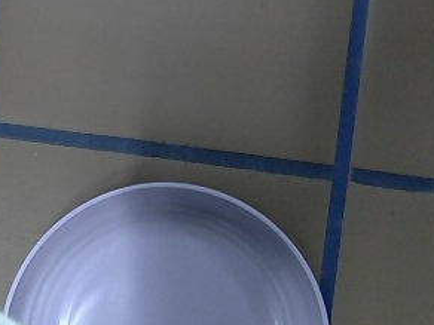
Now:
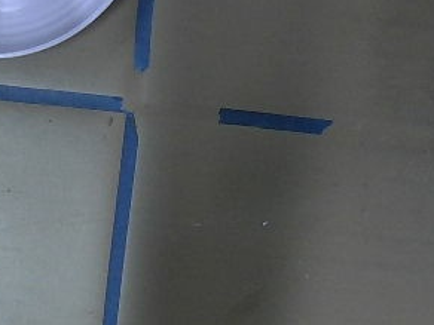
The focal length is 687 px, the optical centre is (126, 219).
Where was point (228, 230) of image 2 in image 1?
out of view
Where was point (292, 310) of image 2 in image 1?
out of view
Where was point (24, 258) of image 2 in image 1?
out of view
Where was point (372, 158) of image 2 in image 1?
out of view
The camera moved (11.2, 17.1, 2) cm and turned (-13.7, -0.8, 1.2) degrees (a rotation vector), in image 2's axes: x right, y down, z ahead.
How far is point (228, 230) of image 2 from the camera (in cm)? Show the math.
In image 1: out of view, so can't triangulate
Depth by eye ≈ 46.9 cm
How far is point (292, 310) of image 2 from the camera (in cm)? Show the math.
In image 1: out of view, so can't triangulate
Depth by eye ≈ 48.0 cm
